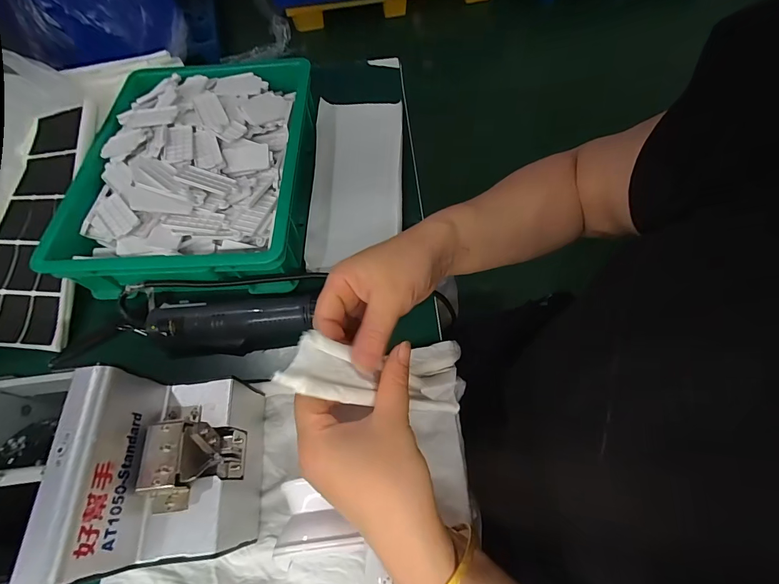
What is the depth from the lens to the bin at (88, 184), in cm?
45.8
